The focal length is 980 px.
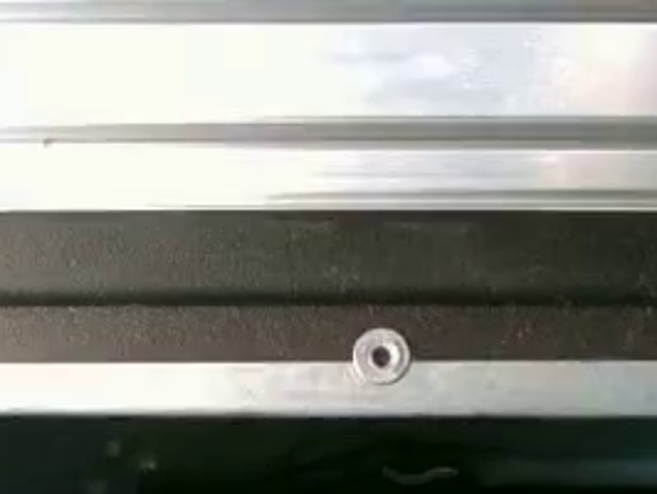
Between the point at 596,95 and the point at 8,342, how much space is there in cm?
22.2

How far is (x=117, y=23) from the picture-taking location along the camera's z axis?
30.6 centimetres

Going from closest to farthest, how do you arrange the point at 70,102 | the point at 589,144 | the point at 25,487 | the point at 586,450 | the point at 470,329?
the point at 470,329, the point at 25,487, the point at 586,450, the point at 589,144, the point at 70,102

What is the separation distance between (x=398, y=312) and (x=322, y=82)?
8.29 inches

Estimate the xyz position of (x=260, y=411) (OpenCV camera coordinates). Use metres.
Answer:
(-0.006, 0.015, 0.086)

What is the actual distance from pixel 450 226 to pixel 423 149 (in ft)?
0.638

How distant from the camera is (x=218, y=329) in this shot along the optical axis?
88 mm

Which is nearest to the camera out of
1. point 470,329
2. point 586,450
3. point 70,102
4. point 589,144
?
point 470,329

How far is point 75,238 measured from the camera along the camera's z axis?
0.092 meters

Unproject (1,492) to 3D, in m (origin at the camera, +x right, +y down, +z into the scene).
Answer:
(-0.045, 0.034, 0.136)

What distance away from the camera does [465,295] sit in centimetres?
8.7

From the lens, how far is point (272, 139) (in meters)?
0.287

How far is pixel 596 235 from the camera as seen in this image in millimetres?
86

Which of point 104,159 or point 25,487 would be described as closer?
point 25,487

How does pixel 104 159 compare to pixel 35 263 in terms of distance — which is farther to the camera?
pixel 104 159

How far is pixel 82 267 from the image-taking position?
91mm

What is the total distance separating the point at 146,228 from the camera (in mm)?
91

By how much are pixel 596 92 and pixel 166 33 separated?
0.412 feet

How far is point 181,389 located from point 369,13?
22.6 centimetres

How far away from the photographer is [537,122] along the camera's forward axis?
27.9 cm

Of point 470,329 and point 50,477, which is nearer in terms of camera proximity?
point 470,329

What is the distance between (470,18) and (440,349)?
0.222 meters

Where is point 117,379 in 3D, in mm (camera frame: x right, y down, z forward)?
(-19, 12, 88)
